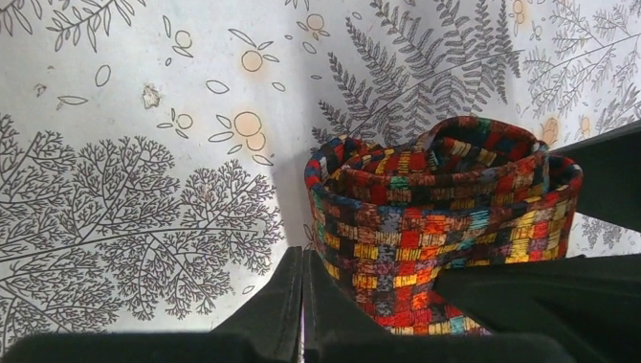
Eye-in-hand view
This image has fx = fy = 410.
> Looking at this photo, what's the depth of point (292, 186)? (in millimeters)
175 millimeters
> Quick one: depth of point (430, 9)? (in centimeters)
21 centimeters
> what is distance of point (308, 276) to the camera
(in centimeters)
11 centimeters
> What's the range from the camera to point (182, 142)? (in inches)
6 inches
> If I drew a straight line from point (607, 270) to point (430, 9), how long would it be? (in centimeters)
15 centimeters
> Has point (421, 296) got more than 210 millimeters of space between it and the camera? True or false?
false
